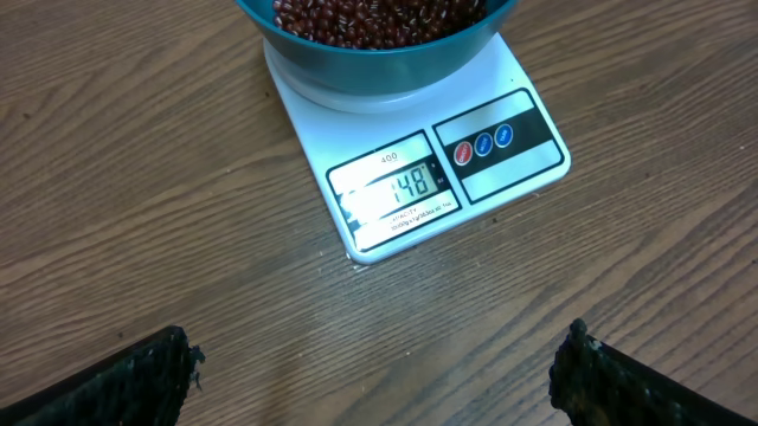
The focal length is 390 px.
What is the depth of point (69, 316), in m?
0.24
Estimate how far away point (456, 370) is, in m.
0.22
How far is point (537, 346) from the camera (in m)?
0.22
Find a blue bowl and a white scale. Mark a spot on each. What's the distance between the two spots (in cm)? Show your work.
Blue bowl: at (398, 70), depth ≈ 18.0 cm
White scale: at (424, 155), depth ≈ 23.9 cm
Difference across the image ≈ 3.6 cm
Depth difference = 23.9 - 18.0 = 5.9 cm
Total distance = √(difference across the image² + depth difference²) = √(3.6² + 5.9²) = 6.9 cm
